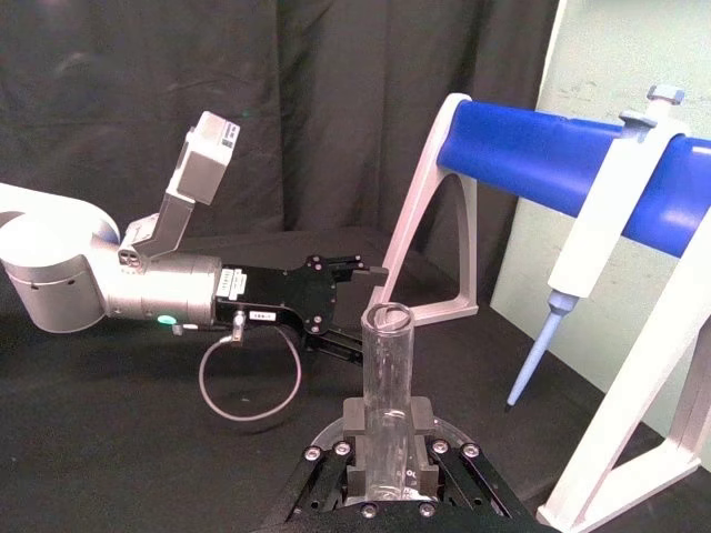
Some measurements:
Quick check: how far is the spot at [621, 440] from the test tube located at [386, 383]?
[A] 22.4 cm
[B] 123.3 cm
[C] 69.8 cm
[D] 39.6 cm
A
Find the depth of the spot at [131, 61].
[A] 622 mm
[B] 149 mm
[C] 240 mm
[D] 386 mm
A
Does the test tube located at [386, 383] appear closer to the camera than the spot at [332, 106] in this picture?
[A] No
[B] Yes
B
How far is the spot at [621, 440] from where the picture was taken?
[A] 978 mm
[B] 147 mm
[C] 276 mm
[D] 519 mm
C
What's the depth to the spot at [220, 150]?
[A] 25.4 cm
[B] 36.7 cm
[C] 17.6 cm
A
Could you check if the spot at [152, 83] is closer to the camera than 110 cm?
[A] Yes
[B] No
A
